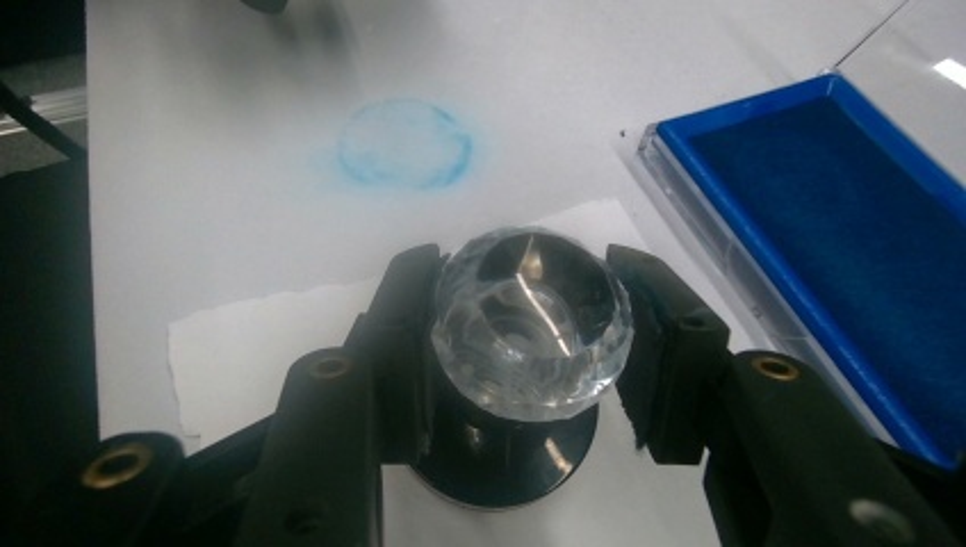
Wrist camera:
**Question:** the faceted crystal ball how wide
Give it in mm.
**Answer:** 35

